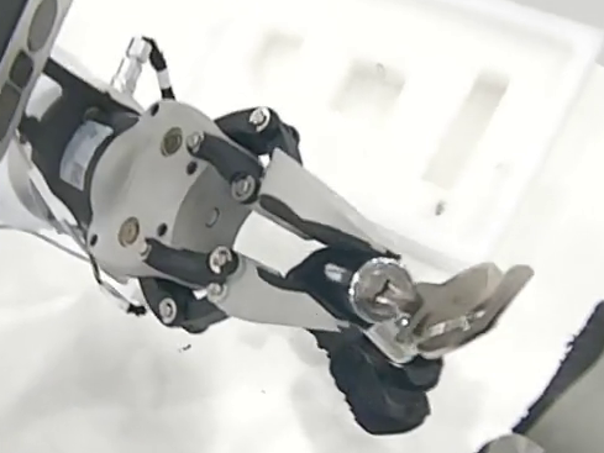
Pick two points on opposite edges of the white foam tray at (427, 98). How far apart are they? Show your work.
True size ≈ 29.5 cm
Opposite edges: (235, 4), (542, 161)
Size in the image = sqrt((542 - 235)^2 + (161 - 4)^2) = 345 px
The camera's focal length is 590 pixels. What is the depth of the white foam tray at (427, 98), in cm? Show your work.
Distance from the camera = focal length * true size / size in the image = 590 * 29.5 / 345 = 50.4 cm
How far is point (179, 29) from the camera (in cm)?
57.5
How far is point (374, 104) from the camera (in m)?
0.476
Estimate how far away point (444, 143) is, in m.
0.452
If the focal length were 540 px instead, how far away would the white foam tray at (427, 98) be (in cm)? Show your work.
Distance from the camera = focal length * true size / size in the image = 540 * 29.5 / 345 = 46.2 cm
